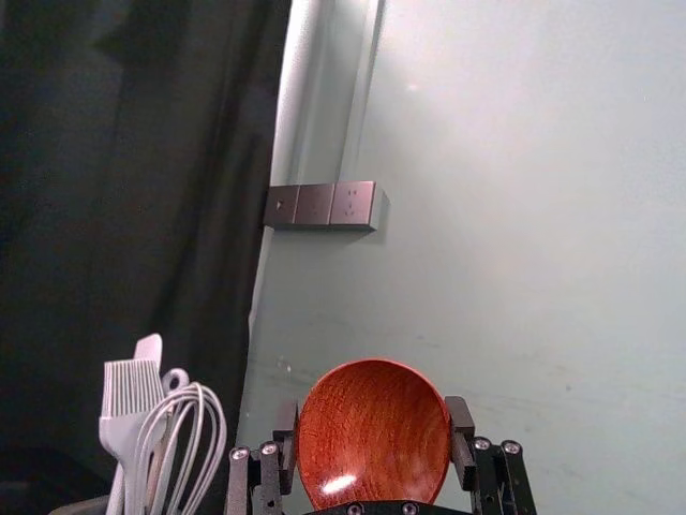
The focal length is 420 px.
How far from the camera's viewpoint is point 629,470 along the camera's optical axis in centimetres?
54.4

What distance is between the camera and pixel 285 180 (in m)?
0.942

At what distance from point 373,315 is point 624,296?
38.9 cm

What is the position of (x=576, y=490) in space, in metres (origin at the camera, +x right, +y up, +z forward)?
(0.318, -0.316, 0.569)

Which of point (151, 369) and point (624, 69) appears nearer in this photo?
point (151, 369)

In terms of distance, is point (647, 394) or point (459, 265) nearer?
point (647, 394)

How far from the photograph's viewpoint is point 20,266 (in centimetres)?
66.8

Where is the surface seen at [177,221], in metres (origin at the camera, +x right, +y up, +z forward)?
(-0.326, 0.073, 0.834)

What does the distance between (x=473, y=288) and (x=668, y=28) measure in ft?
1.565

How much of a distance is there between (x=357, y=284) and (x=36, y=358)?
557 mm

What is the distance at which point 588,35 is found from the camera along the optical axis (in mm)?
677

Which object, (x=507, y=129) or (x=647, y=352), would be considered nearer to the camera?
(x=647, y=352)

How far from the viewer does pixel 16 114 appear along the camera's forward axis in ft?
2.138

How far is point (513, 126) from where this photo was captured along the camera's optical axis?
0.711 m

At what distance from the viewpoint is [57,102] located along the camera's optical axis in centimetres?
69.4

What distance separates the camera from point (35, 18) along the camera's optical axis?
2.220 ft

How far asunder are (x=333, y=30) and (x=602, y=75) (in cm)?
58.2

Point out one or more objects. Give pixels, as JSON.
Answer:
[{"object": "bowl", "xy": [370, 429]}]
